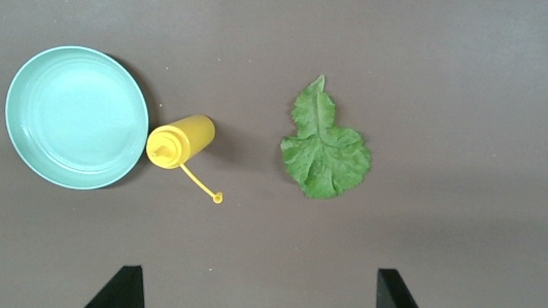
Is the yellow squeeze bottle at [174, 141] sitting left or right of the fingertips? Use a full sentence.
The yellow squeeze bottle at [174, 141] is positioned to the gripper's left.

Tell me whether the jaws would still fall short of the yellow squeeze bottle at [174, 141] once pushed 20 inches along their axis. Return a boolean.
false

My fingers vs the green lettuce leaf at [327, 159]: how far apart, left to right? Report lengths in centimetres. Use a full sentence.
Compared with the fingertips, the green lettuce leaf at [327, 159] sits off to the side by 6.6 centimetres to the right.

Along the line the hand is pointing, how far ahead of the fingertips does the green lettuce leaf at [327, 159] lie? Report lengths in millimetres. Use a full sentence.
In the pointing direction, the distance still to close between the jaws and the green lettuce leaf at [327, 159] is 397 millimetres.

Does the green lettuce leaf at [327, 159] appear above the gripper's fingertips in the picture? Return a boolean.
True.

